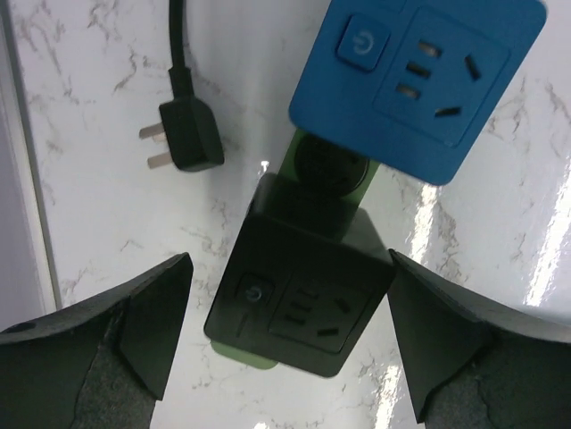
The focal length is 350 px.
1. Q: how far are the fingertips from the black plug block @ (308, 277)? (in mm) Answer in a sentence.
The distance separating the black plug block @ (308, 277) from the fingertips is 23 millimeters.
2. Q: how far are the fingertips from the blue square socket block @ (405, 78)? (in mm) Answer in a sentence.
The distance separating the blue square socket block @ (405, 78) from the fingertips is 83 millimeters.
